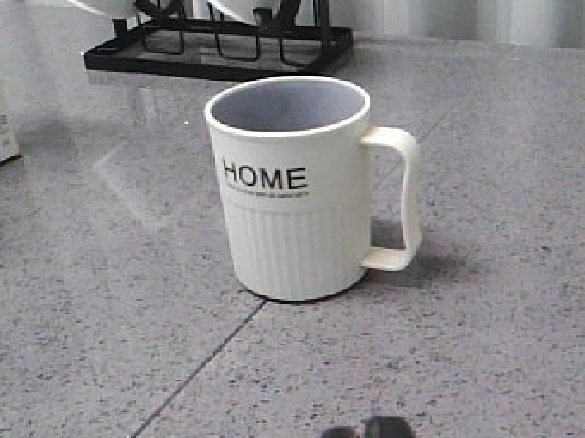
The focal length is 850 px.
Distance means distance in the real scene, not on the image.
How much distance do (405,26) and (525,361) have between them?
1.768ft

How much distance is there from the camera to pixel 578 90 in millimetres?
673

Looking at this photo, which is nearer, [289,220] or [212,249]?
[289,220]

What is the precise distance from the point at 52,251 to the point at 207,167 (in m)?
0.132

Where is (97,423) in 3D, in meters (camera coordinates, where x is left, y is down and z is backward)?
(0.084, 0.089, -0.373)

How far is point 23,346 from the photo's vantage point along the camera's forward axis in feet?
1.404

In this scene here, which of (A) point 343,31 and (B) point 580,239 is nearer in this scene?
(B) point 580,239

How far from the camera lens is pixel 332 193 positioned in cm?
41.2

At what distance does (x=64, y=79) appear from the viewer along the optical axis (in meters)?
0.779

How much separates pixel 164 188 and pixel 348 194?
19.3 cm

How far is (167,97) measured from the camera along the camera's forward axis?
2.382 ft

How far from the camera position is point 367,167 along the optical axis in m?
0.427

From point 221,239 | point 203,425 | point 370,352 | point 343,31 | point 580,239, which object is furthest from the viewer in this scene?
point 343,31

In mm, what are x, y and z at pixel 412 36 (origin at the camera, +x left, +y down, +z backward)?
(-116, -176, -823)

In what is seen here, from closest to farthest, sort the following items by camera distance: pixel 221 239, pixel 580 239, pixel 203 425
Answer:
pixel 203 425 → pixel 580 239 → pixel 221 239

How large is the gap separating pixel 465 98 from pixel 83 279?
0.347m

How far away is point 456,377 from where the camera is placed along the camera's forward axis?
0.377 metres

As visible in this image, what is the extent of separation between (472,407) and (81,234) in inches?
10.78

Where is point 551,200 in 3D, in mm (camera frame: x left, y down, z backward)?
(-160, -12, -516)

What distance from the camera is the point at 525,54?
0.761 meters

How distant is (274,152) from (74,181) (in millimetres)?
240

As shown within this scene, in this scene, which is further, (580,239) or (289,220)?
(580,239)

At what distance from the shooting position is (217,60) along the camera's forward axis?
788mm
